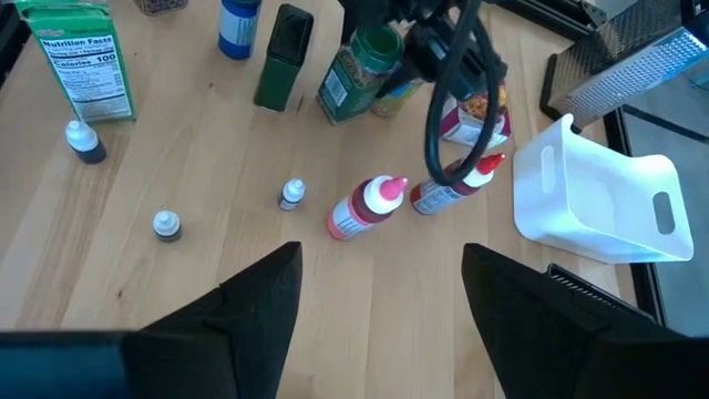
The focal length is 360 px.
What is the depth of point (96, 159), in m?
0.286
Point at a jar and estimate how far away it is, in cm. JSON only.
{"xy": [366, 62], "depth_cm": 30.4}
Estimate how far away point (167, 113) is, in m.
0.325
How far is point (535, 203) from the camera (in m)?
0.409
